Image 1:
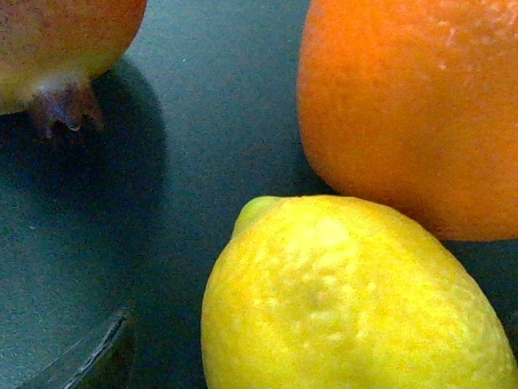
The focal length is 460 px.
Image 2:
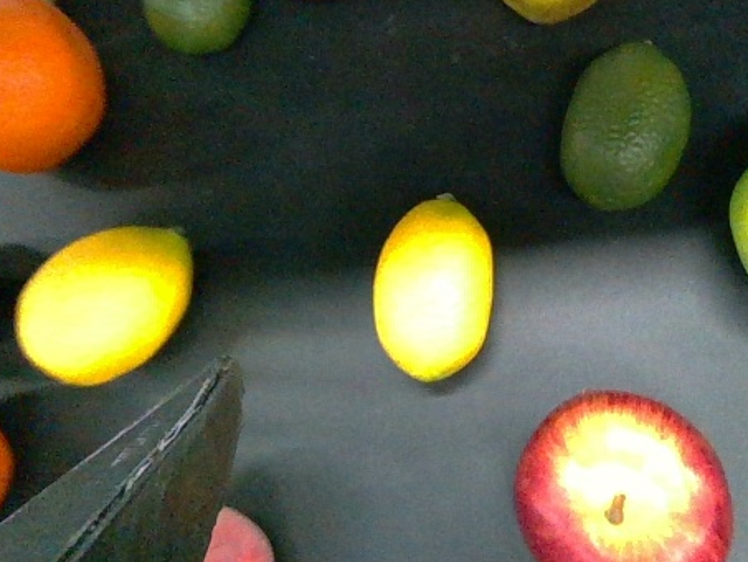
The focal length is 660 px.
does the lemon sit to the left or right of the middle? left
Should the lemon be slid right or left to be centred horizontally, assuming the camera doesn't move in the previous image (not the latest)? left
